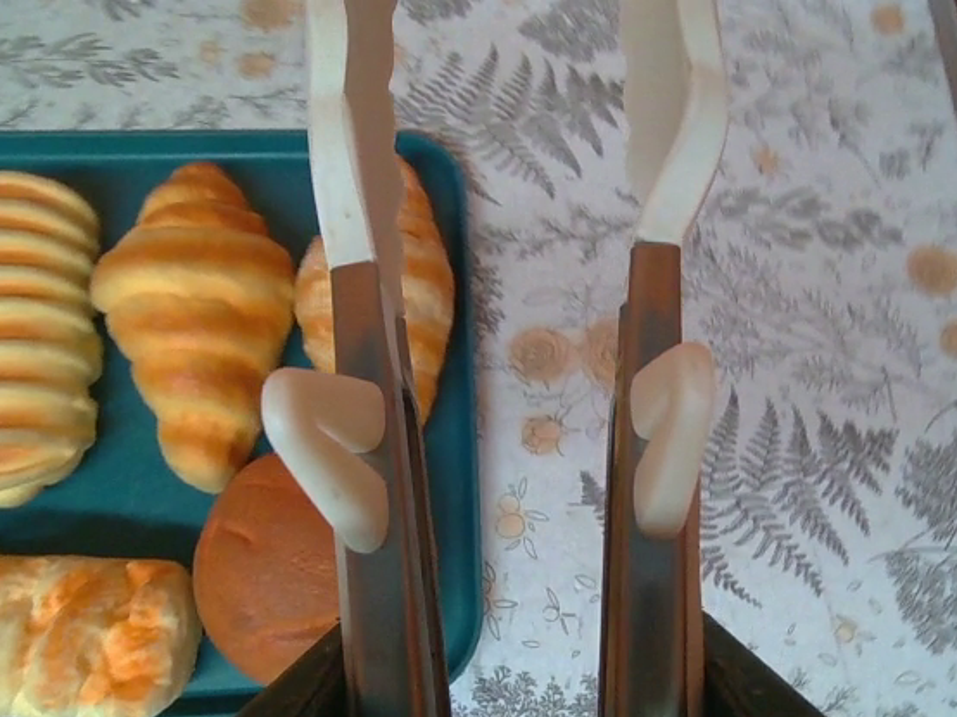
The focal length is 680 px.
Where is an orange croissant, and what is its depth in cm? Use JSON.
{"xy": [190, 292], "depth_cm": 26.7}
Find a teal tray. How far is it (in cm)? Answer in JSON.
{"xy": [121, 508], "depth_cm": 28.6}
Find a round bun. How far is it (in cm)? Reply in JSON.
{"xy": [265, 560], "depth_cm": 23.9}
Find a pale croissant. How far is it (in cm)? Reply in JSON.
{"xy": [61, 638], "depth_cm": 22.9}
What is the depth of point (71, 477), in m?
0.29
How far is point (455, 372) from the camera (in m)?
0.31
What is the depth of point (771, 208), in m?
0.35
